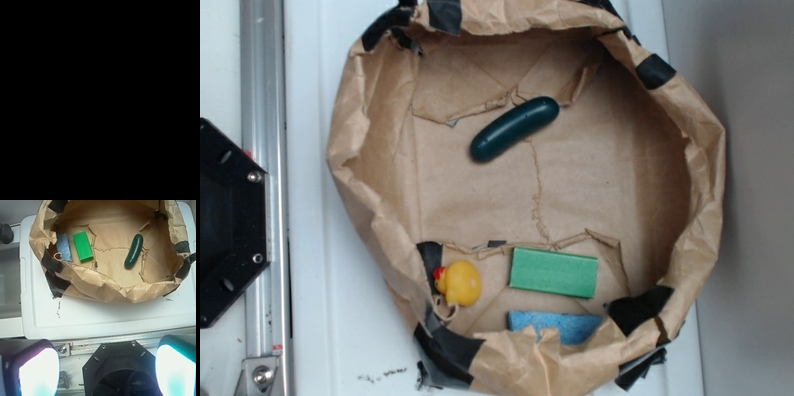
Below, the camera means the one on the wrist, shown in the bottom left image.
real distance the spot at [150, 214] to the spot at [36, 337]: 39 cm.
distance from camera to the spot at [132, 222]: 32 cm.
point-to-point distance the spot at [102, 243]–the spot at [132, 222]: 9 cm.
the spot at [112, 237] depth value: 32 cm.
real distance the spot at [112, 237] to the spot at [102, 264]: 7 cm.
estimated depth of the spot at [102, 264]: 31 cm.
